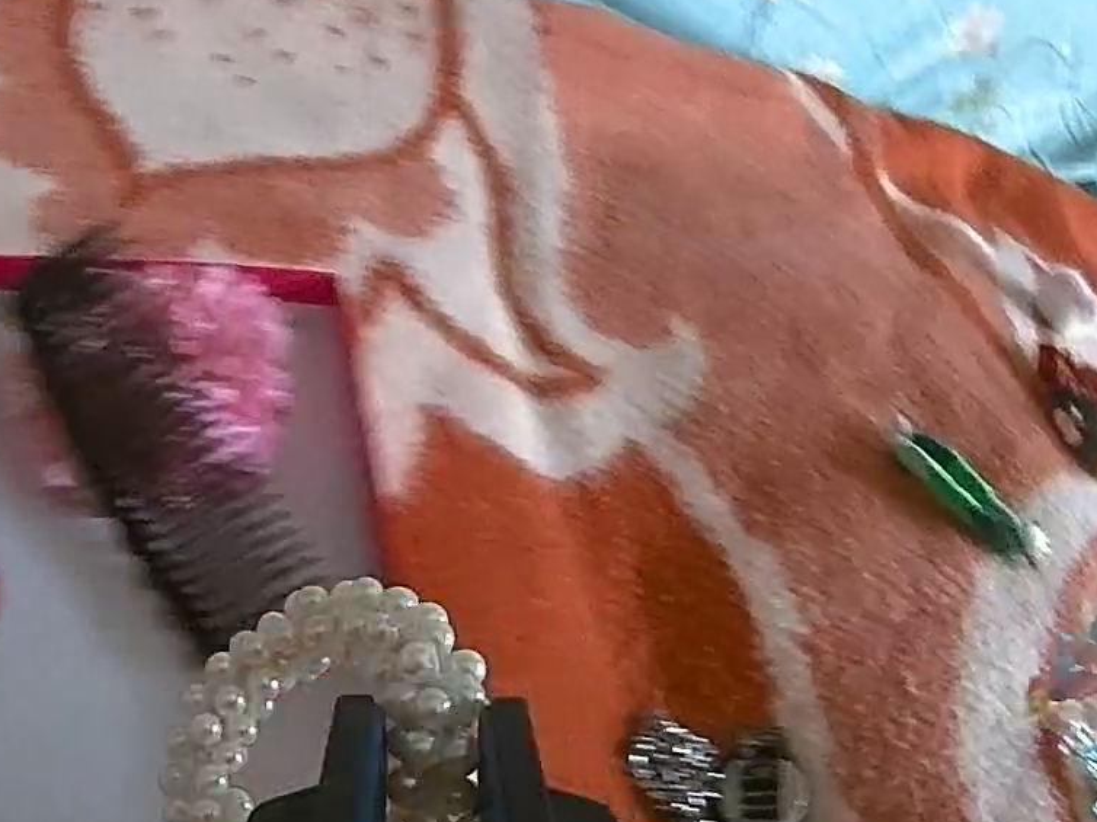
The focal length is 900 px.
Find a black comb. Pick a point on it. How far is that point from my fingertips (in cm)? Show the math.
Where the fingertips would meet: at (424, 724), depth ≈ 13.1 cm
Black comb: at (216, 540), depth ≈ 24.7 cm
Forward = object depth - fingertip depth = 24.7 - 13.1 = 11.6 cm
Right of the fingertips ≈ -5.8 cm
Down from the fingertips ≈ -2.1 cm
Straight-line distance = √(forward² + right² + down²) = √(11.6² + (-5.8)² + (-2.1)²) = 13.1 cm
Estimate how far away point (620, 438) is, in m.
0.368
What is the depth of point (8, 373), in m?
0.283
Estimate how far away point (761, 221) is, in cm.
46.3
